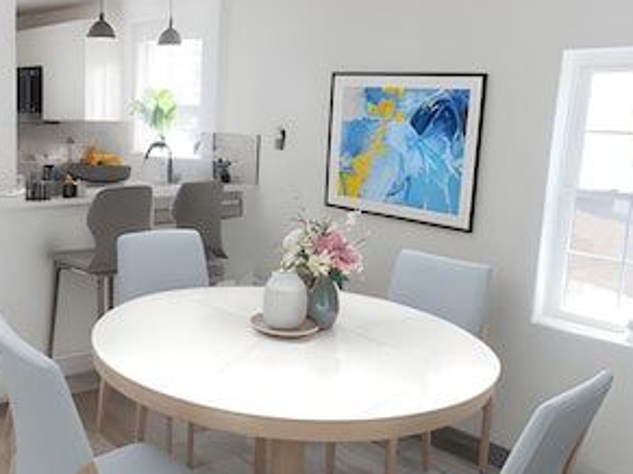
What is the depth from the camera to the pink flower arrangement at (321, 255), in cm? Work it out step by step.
Edge pixels: (278, 262), (363, 262)
Actual size across the line of sight: about 29.3 cm
Size in the image = 363 - 278 = 85 px
Focal length: about 650 px
Distance from the camera = focal length * actual size / size in the image = 650 * 29.3 / 85 = 224.1 cm
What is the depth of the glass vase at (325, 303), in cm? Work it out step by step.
Edge pixels: (324, 275), (322, 331)
Actual size across the line of sight: about 19.8 cm
Size in the image = sqrt((324 - 322)^2 + (331 - 275)^2) = 56 px
Distance from the camera = focal length * actual size / size in the image = 650 * 19.8 / 56 = 229.8 cm
